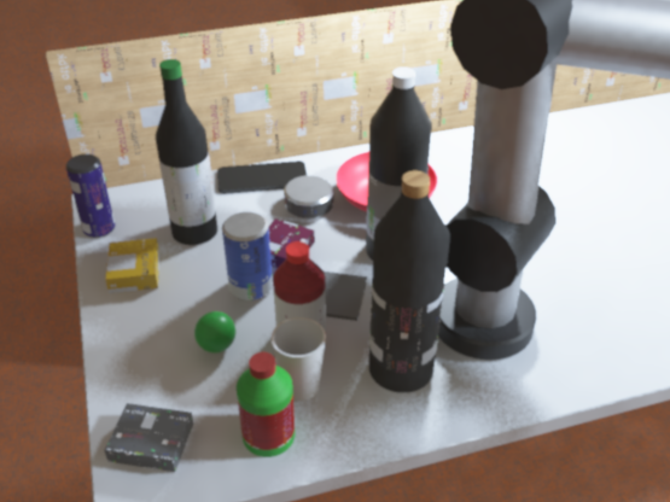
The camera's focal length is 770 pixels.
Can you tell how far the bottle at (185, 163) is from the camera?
around 1.144 m
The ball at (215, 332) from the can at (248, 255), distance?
around 0.122 m
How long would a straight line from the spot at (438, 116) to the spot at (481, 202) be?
around 0.980 m
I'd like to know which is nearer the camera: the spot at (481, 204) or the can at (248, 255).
the spot at (481, 204)
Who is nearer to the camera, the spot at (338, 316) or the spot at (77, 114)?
the spot at (338, 316)
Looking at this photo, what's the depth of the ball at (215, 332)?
around 1.032 m
